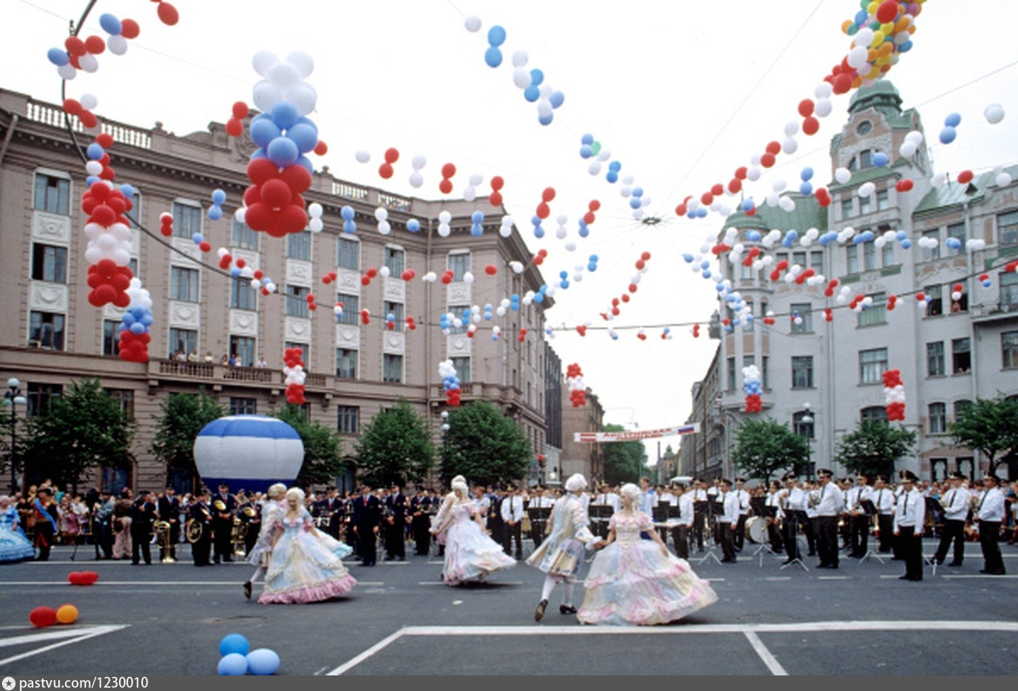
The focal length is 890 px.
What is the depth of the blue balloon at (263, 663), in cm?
807.8
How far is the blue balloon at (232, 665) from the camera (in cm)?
796.1
